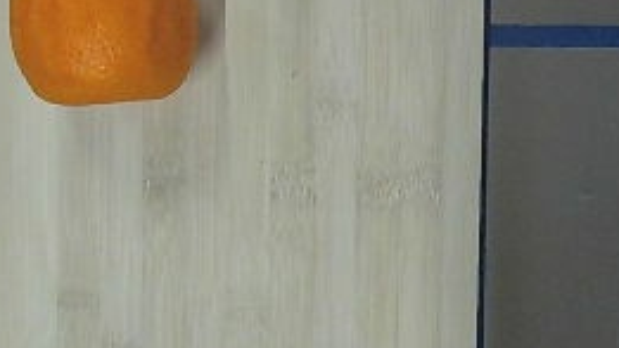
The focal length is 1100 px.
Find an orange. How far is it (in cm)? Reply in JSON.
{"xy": [100, 5], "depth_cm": 41.3}
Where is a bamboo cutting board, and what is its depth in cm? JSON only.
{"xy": [238, 254], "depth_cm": 49.6}
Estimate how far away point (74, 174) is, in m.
0.494
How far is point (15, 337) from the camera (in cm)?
50.2
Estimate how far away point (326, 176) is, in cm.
49.2
